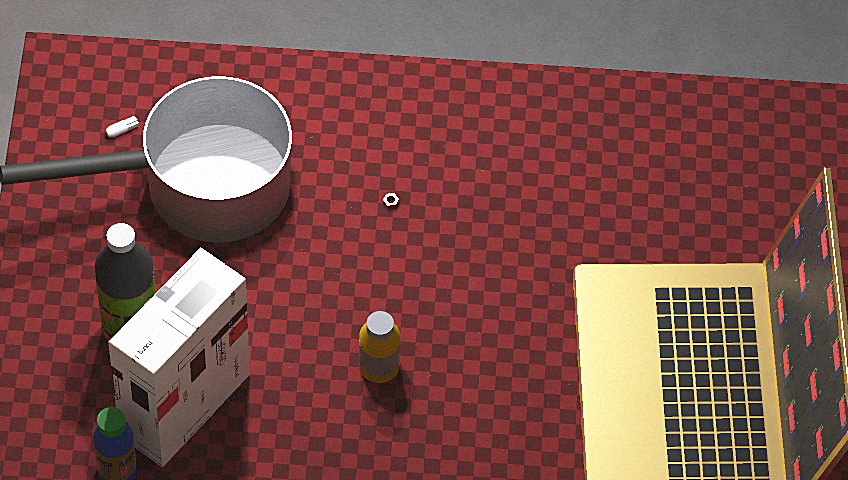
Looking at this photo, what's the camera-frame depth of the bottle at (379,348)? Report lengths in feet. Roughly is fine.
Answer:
11 ft
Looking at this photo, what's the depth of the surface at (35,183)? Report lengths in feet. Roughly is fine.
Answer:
12 ft
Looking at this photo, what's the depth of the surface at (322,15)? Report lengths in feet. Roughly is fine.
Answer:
16 ft
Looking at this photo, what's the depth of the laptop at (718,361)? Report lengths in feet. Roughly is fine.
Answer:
12 ft
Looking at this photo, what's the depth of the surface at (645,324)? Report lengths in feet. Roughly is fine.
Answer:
12 ft
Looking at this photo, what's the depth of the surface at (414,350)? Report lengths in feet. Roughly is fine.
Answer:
12 ft
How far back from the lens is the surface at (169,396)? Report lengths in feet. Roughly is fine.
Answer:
11 ft
